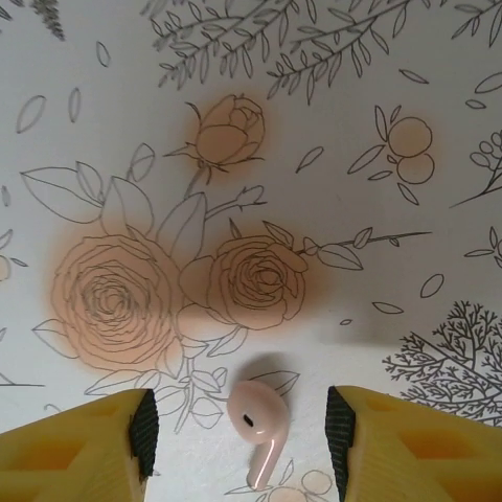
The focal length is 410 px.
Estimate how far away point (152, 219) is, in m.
0.112
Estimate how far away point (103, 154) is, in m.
0.111
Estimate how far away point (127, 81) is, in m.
0.107
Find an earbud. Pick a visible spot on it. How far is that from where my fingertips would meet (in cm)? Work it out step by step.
Where the fingertips would meet: pixel (242, 406), depth: about 9.3 cm
Earbud: pixel (258, 412), depth: about 10.6 cm
Ahead = object depth - fingertip depth = 10.6 - 9.3 = 1.3 cm
Right of the fingertips: about 0.4 cm
Down from the fingertips: about 0.6 cm
Total distance = sqrt(ahead^2 + right^2 + down^2) = sqrt(1.3^2 + 0.4^2 + 0.6^2) = 1.5 cm
